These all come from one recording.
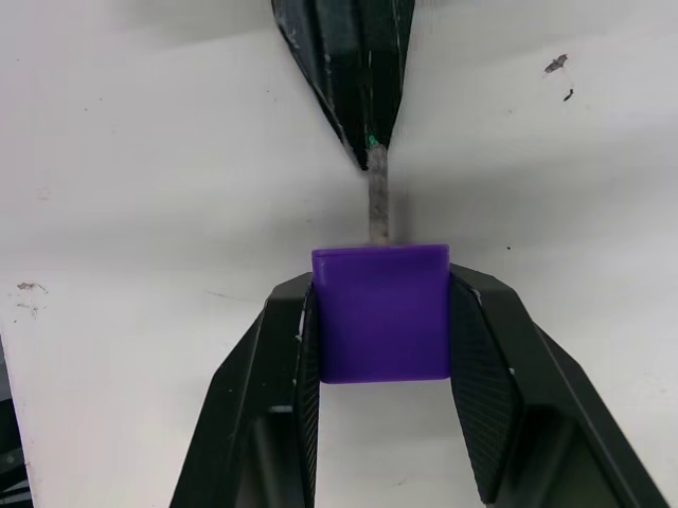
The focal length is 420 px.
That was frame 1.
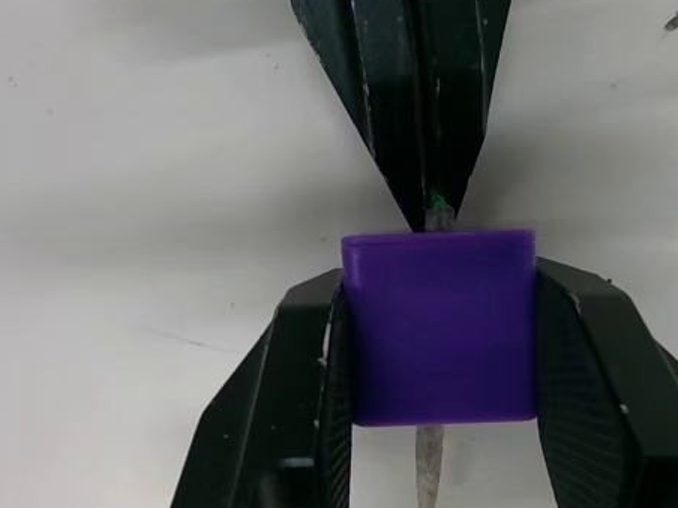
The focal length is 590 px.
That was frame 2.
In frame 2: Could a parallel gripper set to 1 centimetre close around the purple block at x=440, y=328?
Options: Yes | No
No
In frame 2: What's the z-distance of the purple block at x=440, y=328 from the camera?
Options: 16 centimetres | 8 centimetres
8 centimetres
